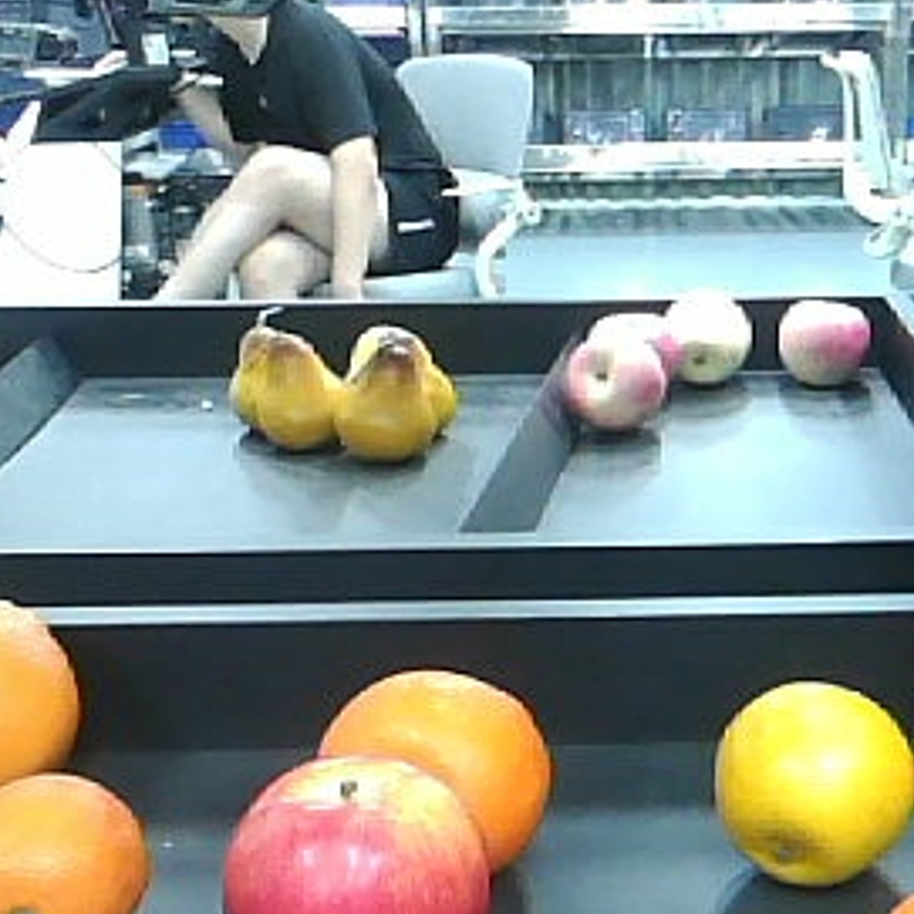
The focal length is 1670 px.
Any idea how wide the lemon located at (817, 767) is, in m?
My estimate is 0.083 metres.

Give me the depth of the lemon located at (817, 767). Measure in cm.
Somewhere near 66.7 centimetres.

